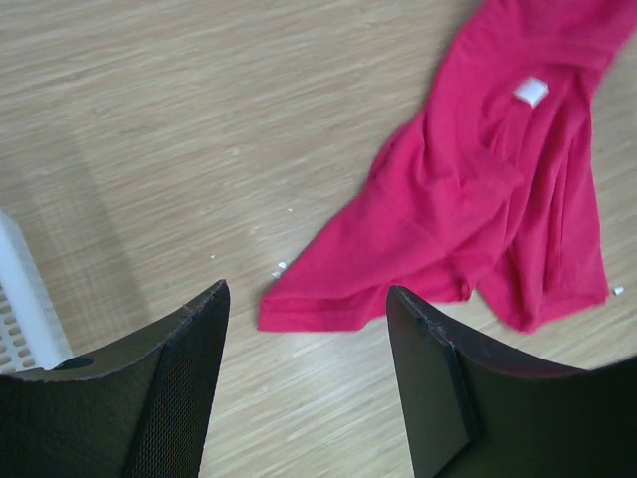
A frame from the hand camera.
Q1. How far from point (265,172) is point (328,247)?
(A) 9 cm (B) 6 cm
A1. A

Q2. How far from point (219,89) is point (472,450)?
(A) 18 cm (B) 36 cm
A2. B

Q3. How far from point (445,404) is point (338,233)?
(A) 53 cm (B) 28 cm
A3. B

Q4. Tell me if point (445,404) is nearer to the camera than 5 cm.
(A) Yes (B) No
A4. B

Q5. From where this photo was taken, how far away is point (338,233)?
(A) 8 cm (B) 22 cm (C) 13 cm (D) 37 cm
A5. D

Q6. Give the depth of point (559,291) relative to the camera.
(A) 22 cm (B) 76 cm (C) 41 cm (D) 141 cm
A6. C

